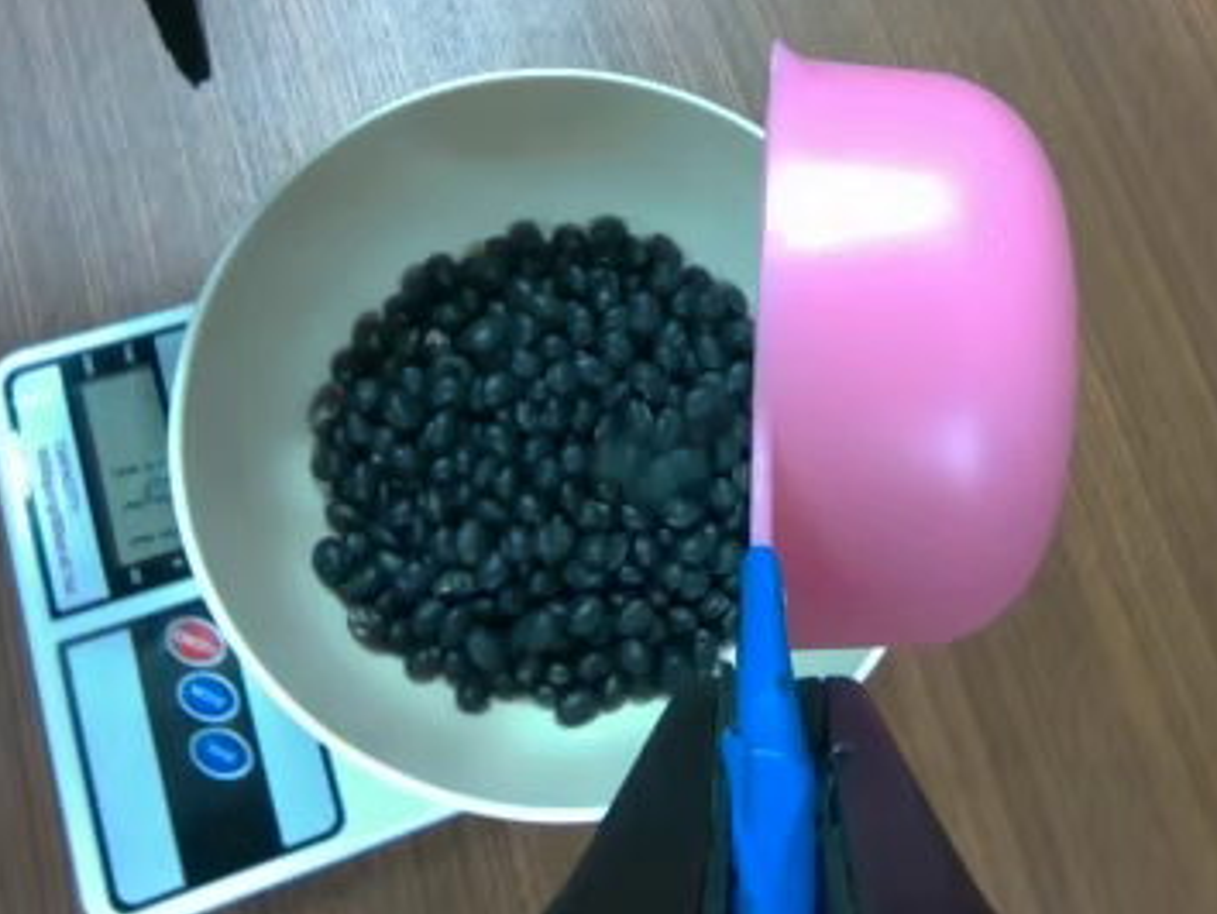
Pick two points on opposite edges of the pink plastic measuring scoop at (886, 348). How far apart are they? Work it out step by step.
Actual size ≈ 3.7 cm
Edge pixels: (757, 346), (1073, 351)
Apparent size = √((1073 - 757)² + (351 - 346)²) = 316 px
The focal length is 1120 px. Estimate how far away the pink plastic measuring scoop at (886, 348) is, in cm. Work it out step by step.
Depth = focal length · actual size / apparent size = 1120 · 3.7 / 316 = 13.1 cm
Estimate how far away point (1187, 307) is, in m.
0.42
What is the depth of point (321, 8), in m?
0.36
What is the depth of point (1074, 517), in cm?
38.1
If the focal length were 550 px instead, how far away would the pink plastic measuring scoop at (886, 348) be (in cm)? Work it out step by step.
Depth = focal length · actual size / apparent size = 550 · 3.7 / 316 = 6.4 cm
